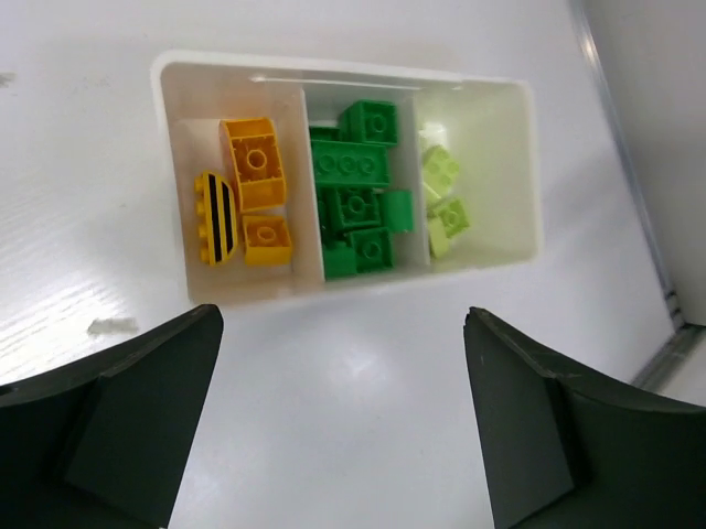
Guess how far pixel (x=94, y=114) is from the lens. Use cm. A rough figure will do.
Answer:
I'd say 29 centimeters.
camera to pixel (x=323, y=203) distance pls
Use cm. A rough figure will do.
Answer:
Somewhere near 32 centimeters.
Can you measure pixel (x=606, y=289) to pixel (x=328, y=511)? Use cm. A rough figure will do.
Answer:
roughly 41 centimeters
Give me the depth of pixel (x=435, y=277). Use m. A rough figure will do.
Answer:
Roughly 0.30 meters.
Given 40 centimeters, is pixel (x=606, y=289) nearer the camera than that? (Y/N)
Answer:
N
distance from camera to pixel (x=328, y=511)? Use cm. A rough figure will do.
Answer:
37 centimeters.
